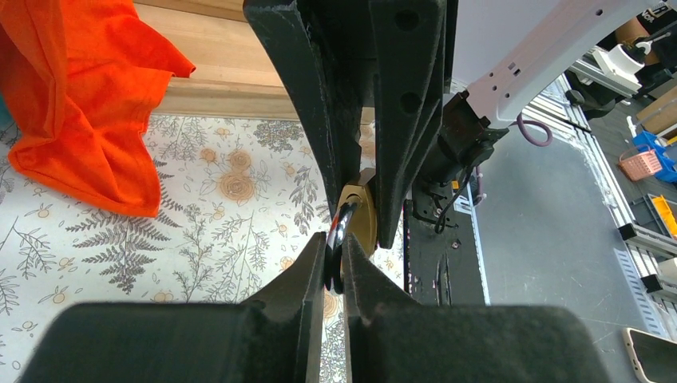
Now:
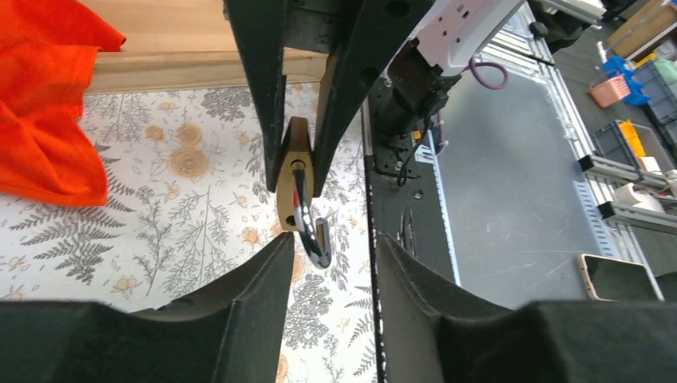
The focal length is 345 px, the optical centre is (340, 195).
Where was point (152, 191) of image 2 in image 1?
[198, 210]
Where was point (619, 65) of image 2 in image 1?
[649, 141]
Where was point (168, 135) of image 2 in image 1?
[220, 158]
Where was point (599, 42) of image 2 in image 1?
[628, 117]
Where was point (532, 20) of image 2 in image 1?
[568, 88]
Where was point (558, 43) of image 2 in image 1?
[591, 113]
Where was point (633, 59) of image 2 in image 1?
[664, 136]
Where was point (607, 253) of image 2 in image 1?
[654, 330]
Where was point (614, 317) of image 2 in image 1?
on the gripper
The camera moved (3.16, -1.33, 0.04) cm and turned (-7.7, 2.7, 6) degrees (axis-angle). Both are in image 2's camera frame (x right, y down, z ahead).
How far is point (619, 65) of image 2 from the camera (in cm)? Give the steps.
Same point in image 1: (649, 141)
Lens distortion: small
Without the rotation = (649, 141) rotated by (7.7, -2.7, -6) degrees = (622, 64)
Parallax in x = 622 − 619 = 3 px, too small to triangulate
Estimated depth ≈ 311.9 cm
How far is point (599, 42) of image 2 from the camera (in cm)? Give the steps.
Same point in image 1: (628, 117)
Lens distortion: small
Without the rotation = (628, 117) rotated by (7.7, -2.7, -6) degrees = (602, 41)
Parallax in x = 602 − 599 = 3 px, too small to triangulate
Estimated depth ≈ 344.5 cm
